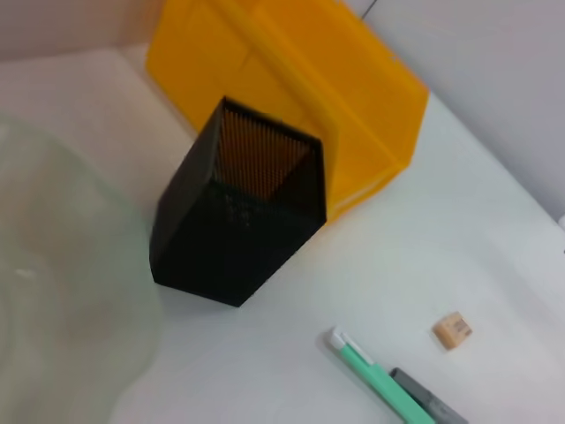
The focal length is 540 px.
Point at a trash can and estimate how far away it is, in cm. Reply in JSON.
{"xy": [291, 79], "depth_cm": 37.2}
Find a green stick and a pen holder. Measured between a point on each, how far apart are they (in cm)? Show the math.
Green stick: pixel (371, 376), depth ≈ 39.6 cm
Pen holder: pixel (238, 221), depth ≈ 31.0 cm
Gap across the image ≈ 14.7 cm
Depth gap = 39.6 - 31.0 = 8.6 cm
Total distance = sqrt(gap across the image^2 + depth gap^2) = sqrt(14.7^2 + 8.6^2) = 17.0 cm
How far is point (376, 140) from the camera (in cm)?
49.2
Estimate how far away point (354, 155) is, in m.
0.50
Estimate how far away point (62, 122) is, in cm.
41.0
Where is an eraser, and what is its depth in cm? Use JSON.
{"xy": [452, 328], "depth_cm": 47.7}
